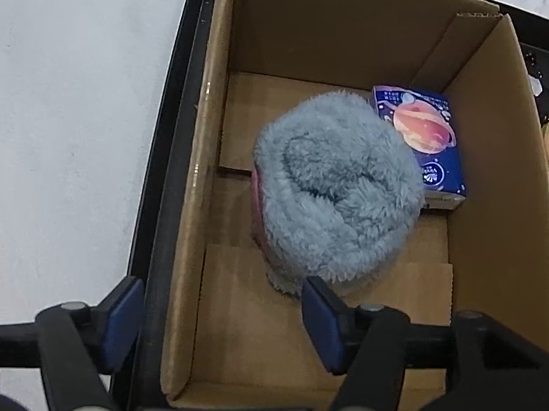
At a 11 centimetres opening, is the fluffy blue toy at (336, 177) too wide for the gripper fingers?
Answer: No
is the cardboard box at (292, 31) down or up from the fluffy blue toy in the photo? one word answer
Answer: Up
